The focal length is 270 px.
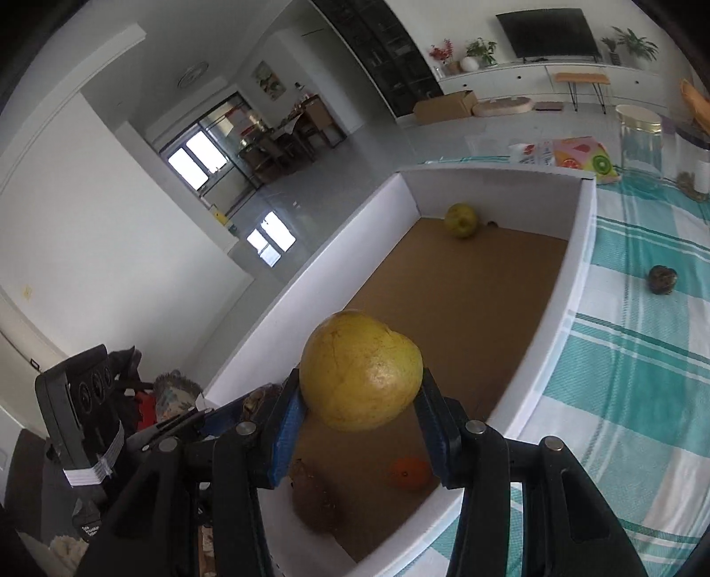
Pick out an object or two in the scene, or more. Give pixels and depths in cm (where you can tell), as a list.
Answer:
- yellow pear (360, 371): 9.0 cm
- striped cloth (621, 377)
- green-yellow fruit (461, 221): 35.1 cm

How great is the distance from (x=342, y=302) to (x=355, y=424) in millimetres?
333

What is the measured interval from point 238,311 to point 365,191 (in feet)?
4.666

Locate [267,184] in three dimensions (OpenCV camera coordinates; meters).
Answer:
(-1.690, -2.225, 4.489)

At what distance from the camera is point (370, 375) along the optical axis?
0.089 m

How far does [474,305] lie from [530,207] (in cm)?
15.3

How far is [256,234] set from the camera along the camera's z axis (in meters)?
2.948

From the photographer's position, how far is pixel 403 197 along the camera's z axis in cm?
42.9

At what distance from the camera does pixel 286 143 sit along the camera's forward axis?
3658 millimetres

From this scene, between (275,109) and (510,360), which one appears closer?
(510,360)

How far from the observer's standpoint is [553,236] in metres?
0.289

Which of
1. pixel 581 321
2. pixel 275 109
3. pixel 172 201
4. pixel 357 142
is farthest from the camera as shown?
pixel 275 109

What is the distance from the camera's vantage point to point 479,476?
0.052 metres

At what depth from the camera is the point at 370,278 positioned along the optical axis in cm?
43.5

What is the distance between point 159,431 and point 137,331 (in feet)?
6.491

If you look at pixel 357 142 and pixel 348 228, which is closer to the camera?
pixel 348 228

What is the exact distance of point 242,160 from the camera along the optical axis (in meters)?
4.442

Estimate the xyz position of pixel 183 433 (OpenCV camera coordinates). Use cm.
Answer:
(-13.1, 9.6, 15.5)
